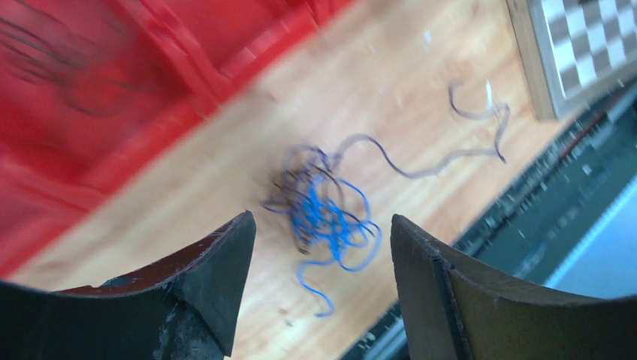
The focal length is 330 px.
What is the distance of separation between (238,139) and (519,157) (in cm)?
35.0

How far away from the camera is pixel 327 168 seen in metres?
0.326

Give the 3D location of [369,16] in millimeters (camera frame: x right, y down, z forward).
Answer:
(46, -168, 325)

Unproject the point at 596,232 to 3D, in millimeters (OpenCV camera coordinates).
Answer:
(399, 73, 471)

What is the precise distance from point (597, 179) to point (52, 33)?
2.115 ft

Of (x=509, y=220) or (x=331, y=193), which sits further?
(x=509, y=220)

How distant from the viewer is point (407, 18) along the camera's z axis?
0.340 metres

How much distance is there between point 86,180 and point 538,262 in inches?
20.22

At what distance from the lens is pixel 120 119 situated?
0.257 meters

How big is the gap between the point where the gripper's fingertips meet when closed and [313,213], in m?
0.176

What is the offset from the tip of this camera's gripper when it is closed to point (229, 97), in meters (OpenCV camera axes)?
(-0.073, -0.085, 0.104)

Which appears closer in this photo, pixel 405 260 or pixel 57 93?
pixel 405 260

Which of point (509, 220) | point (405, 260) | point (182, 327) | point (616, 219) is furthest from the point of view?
point (616, 219)

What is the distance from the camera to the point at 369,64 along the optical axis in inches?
13.00

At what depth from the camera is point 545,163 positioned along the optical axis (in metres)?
0.432

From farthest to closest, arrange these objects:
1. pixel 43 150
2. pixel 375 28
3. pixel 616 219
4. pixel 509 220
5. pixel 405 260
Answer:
pixel 616 219, pixel 509 220, pixel 375 28, pixel 43 150, pixel 405 260

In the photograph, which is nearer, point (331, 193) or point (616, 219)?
point (331, 193)

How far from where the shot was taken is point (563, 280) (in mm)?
457

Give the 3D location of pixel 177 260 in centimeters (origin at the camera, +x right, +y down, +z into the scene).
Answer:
(-4.1, 2.2, 9.0)

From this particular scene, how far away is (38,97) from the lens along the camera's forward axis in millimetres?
237

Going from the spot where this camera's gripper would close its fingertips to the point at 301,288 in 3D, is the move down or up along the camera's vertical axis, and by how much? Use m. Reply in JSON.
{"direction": "down", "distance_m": 0.090}

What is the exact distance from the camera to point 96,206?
230 mm

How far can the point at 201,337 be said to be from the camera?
0.278 feet

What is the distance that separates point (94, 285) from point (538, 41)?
517 millimetres

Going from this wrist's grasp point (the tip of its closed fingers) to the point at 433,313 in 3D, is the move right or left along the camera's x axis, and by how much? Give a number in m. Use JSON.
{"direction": "right", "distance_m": 0.033}

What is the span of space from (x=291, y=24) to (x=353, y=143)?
5.02 inches

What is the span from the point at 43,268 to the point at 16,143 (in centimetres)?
11.9
